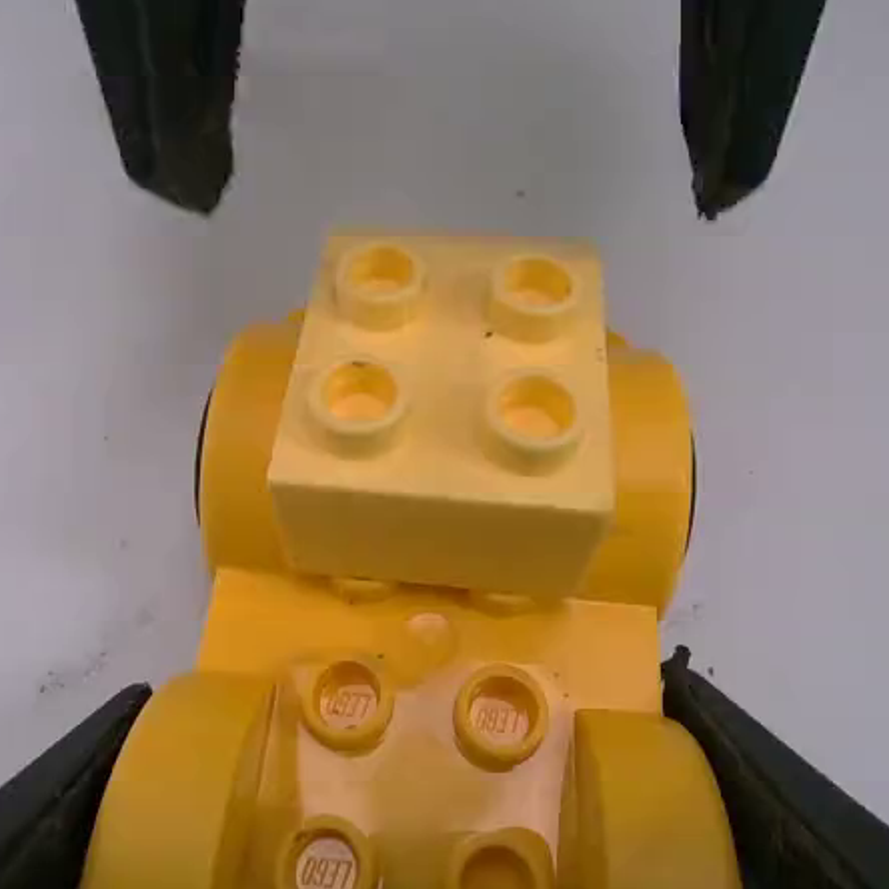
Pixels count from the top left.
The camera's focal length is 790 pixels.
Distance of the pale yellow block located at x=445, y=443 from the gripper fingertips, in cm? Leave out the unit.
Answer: 4.0
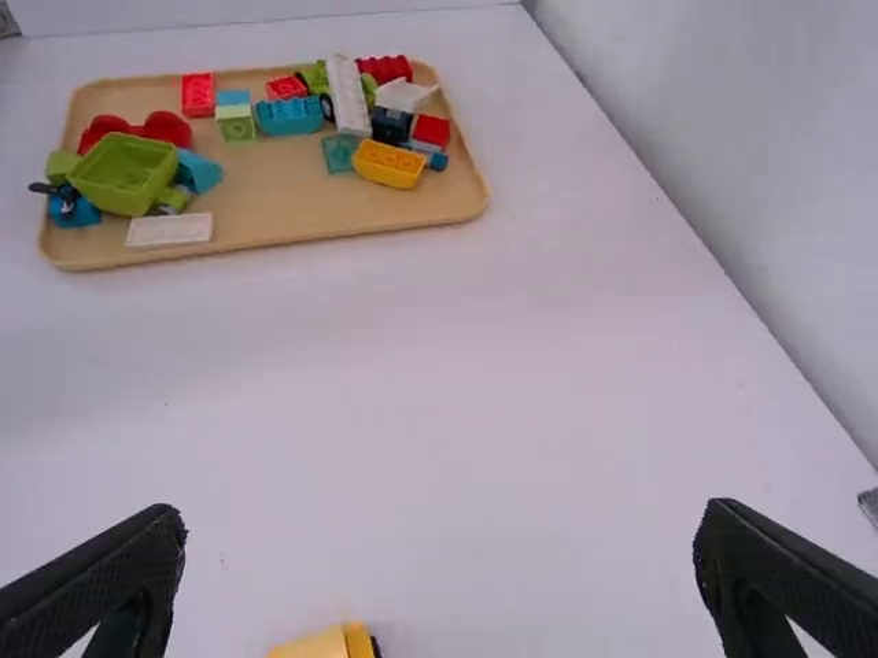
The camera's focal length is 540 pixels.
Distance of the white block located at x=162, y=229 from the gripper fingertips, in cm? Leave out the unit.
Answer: 43.2
